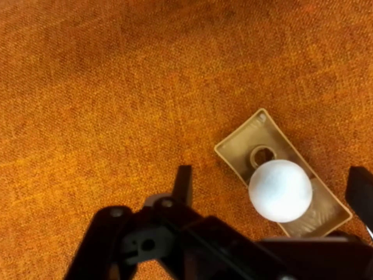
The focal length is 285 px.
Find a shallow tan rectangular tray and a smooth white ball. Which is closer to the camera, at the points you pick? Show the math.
Shallow tan rectangular tray: at (319, 213), depth ≈ 18.7 cm
Smooth white ball: at (280, 191), depth ≈ 15.9 cm
Compare the depths: 15.9 < 18.7
Closer: smooth white ball
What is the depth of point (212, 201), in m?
0.197
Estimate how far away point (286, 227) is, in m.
0.191
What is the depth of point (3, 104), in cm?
20.8
